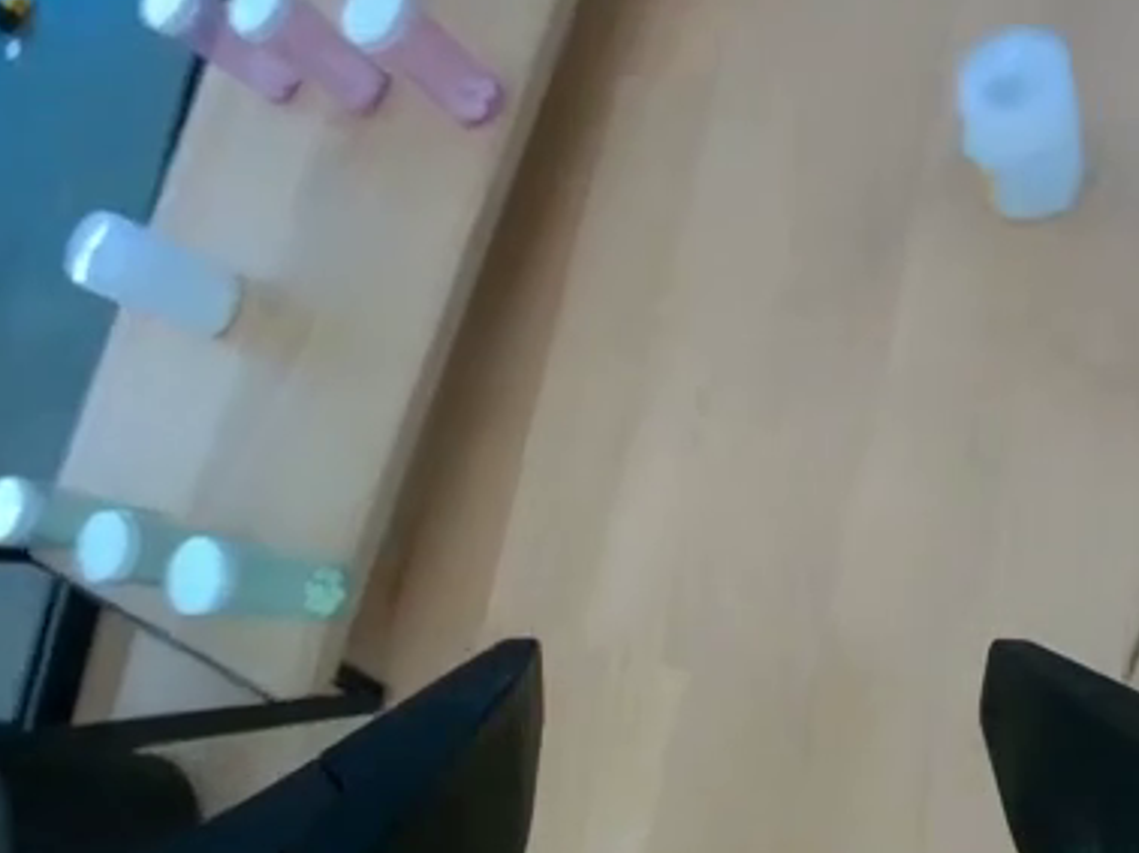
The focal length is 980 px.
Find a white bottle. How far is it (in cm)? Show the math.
Position in the image: (1013, 76)
Endpoints: (961, 132), (1077, 117)
Size in pixels = √((1077 - 961)² + (132 - 117)²) = 117 px
True size ≈ 3.4 cm
Depth = focal length · true size / size in pixels = 980 · 3.4 / 117 = 28.5 cm
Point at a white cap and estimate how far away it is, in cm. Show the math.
Position in the image: (203, 562)
Endpoints: (201, 538), (201, 613)
Size in pixels = 613 - 538 = 75 px
True size ≈ 2.5 cm
Depth = focal length · true size / size in pixels = 980 · 2.5 / 75 = 32.7 cm
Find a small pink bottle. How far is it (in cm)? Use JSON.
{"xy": [393, 31], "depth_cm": 33.2}
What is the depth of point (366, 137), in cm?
41.2
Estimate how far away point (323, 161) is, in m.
0.42
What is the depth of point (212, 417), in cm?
42.5
